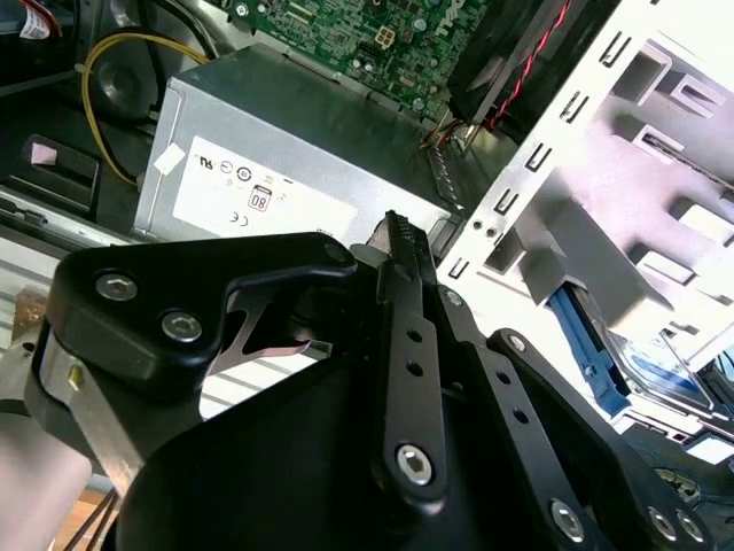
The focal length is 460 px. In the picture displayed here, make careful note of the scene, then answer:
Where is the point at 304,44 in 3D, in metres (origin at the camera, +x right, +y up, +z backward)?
(-0.041, 0.152, -0.302)

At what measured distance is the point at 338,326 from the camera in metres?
0.115

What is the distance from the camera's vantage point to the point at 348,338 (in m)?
0.114

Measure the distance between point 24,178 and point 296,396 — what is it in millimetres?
205

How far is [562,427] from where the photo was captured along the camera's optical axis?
10.1cm

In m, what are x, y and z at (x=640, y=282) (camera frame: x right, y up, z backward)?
(0.157, -0.006, -0.258)

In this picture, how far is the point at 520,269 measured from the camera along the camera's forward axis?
402 mm

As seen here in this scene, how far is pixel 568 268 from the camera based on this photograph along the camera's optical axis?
0.367m

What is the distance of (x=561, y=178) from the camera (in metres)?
0.355

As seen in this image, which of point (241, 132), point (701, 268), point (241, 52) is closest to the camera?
point (241, 132)

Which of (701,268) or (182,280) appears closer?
(182,280)

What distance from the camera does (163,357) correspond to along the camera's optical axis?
0.070 m

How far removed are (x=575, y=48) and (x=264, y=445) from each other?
0.577ft

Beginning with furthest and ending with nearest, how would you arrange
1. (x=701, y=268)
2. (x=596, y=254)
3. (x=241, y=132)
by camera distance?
1. (x=701, y=268)
2. (x=596, y=254)
3. (x=241, y=132)

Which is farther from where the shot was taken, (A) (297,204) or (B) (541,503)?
(A) (297,204)

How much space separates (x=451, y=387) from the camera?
10.3cm

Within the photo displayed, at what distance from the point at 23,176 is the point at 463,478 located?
0.232 metres

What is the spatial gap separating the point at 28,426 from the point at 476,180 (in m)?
0.420

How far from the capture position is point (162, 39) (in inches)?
10.96

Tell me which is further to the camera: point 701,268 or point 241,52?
point 701,268

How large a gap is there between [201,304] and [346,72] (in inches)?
10.60

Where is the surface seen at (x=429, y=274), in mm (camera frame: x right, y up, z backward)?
(19, -1, -135)

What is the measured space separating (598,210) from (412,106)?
0.176 meters
